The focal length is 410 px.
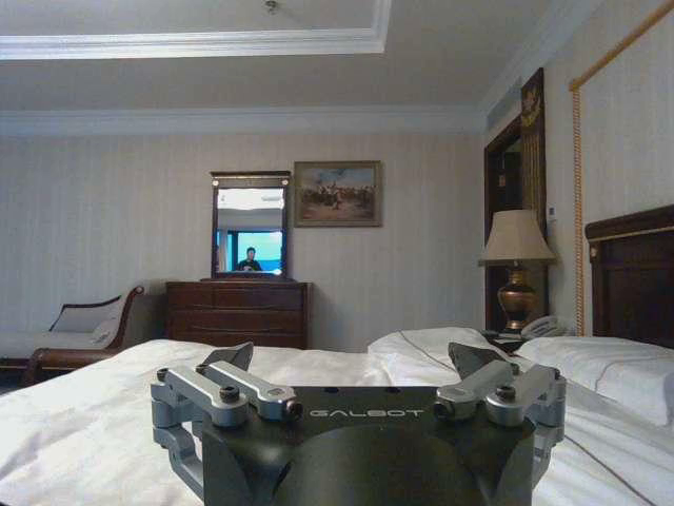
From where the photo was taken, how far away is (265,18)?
260.0 cm

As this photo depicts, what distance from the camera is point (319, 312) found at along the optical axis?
363.5cm

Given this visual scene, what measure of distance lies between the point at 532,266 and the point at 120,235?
11.109 ft

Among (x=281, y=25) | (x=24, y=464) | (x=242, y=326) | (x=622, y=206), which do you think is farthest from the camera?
(x=242, y=326)

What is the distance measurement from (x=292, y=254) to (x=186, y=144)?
139.8cm

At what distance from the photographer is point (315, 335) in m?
3.62

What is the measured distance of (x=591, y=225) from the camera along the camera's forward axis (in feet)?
6.18

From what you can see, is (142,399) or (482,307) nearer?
(142,399)

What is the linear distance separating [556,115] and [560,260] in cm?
83.9

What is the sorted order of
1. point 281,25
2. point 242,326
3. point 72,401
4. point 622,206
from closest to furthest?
point 72,401 → point 622,206 → point 281,25 → point 242,326

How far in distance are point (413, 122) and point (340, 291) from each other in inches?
64.62

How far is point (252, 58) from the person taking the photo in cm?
286.3

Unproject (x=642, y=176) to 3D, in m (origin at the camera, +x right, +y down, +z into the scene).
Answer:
(1.252, -0.322, 1.647)

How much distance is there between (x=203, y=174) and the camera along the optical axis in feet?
12.25

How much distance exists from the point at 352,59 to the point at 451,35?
0.68 meters

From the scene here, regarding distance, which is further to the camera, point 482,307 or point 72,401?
point 482,307

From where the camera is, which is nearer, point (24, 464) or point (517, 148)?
point (24, 464)

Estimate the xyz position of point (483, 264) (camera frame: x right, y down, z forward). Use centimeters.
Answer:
(90.2, 4.6, 245.1)

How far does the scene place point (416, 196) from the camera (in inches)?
143.86

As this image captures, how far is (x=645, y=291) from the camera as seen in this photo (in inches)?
62.50

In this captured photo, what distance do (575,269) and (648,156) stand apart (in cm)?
68.9

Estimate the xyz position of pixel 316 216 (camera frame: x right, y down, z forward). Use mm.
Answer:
(-141, -353, 3676)

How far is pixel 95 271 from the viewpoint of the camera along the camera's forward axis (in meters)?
3.72
